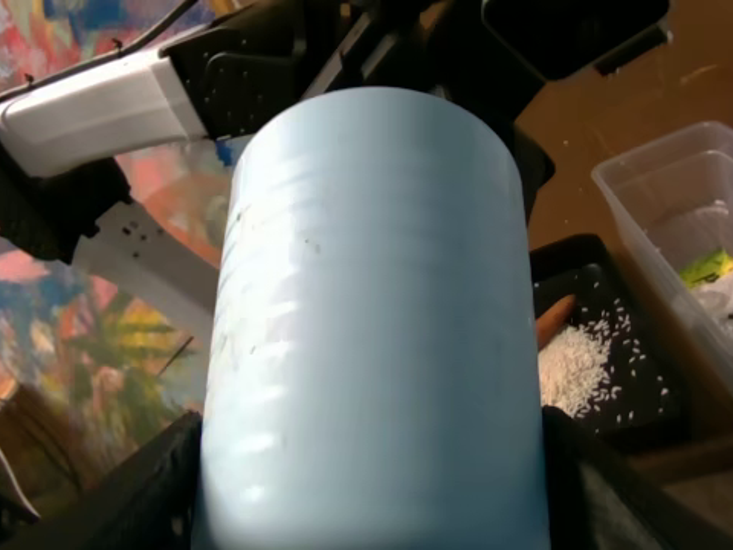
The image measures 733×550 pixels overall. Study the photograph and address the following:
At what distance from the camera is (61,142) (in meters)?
0.33

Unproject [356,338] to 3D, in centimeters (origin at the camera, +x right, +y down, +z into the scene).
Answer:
(-0.1, 0.9, 7.4)

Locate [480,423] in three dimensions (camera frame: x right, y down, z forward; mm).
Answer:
(17, 22, 73)

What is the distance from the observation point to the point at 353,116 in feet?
0.30

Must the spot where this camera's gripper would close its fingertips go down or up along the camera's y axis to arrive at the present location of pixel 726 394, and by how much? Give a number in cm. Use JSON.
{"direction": "down", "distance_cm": 6.1}

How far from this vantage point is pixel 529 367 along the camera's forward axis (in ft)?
0.28

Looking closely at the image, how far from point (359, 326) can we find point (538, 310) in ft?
1.77

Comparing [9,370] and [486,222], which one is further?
[9,370]

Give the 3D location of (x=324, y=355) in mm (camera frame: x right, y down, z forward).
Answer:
(-6, 12, 74)

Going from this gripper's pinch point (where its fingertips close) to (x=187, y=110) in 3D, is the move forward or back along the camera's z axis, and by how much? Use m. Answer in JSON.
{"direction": "forward", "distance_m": 0.186}

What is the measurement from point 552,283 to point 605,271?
6.0 centimetres

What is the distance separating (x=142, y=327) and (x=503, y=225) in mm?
1281

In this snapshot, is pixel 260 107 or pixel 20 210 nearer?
pixel 260 107

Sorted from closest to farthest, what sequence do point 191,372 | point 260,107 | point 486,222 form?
point 486,222 < point 260,107 < point 191,372

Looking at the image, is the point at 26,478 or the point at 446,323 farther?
the point at 26,478

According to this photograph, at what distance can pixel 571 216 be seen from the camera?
0.69 m

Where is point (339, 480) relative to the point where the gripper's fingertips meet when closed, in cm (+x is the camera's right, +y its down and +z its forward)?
(-0.2, -0.7, -2.9)

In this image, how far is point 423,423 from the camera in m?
0.07

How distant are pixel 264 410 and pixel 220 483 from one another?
1.3cm

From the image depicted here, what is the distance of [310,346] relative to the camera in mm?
75

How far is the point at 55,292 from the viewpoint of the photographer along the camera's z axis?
46.33 inches

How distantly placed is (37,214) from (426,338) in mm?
384

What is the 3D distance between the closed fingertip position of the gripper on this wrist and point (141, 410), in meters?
1.47

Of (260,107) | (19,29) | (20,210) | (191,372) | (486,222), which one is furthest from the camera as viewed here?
(191,372)

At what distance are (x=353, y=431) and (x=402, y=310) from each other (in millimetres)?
19

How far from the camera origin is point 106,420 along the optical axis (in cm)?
139.4

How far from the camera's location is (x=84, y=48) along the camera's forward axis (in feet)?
2.97
